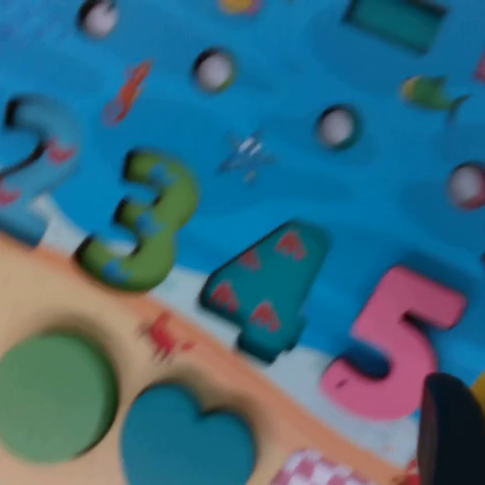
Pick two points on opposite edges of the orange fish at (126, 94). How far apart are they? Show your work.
Physical span ≈ 2.2 cm
Edge pixels: (107, 122), (150, 60)
Apparent span = √((150 − 107)² + (122 − 60)²) = 75 px
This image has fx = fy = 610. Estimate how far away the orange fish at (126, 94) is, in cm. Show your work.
Depth = focal length × physical span / apparent span = 610 × 2.2 / 75 = 17.9 cm
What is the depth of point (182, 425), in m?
0.171
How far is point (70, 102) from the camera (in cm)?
18.5
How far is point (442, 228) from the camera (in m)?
0.169
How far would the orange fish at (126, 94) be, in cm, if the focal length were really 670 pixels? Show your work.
Depth = focal length × physical span / apparent span = 670 × 2.2 / 75 = 19.7 cm
